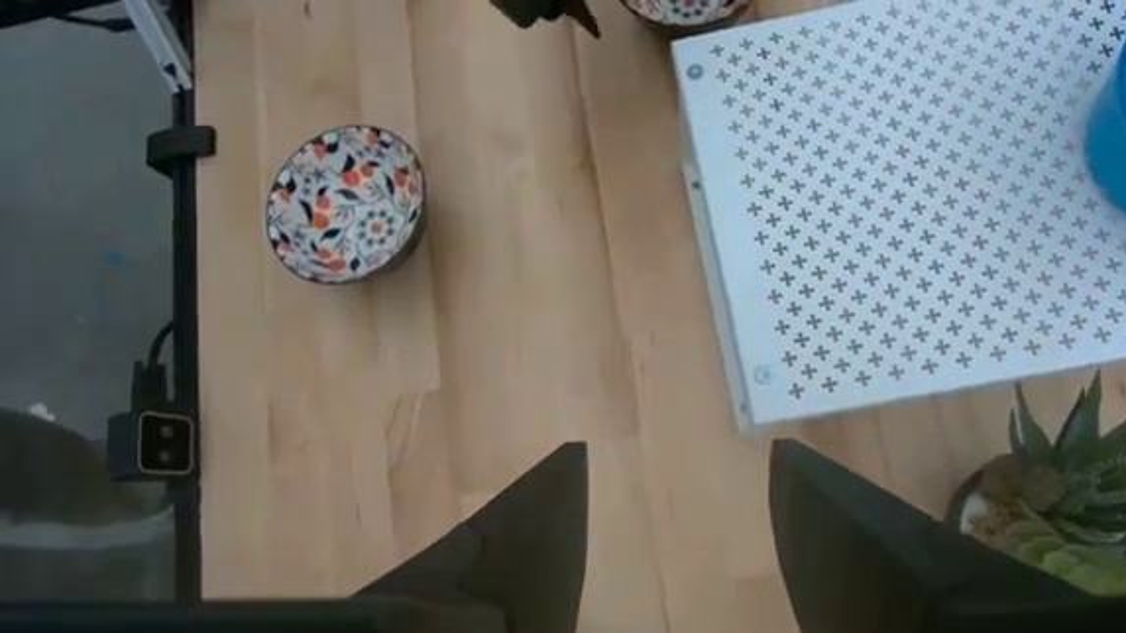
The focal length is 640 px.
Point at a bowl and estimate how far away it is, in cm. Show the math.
Location: (346, 203)
Endpoints: (345, 126), (345, 282)
Size in the image = 282 - 126 = 156 px
Real size ≈ 11.4 cm
Depth = focal length * real size / size in the image = 640 * 11.4 / 156 = 46.8 cm
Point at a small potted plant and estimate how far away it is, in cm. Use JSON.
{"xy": [1085, 502], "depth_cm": 31.7}
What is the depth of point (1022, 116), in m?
0.32
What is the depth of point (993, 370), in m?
0.30
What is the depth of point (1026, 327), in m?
0.30
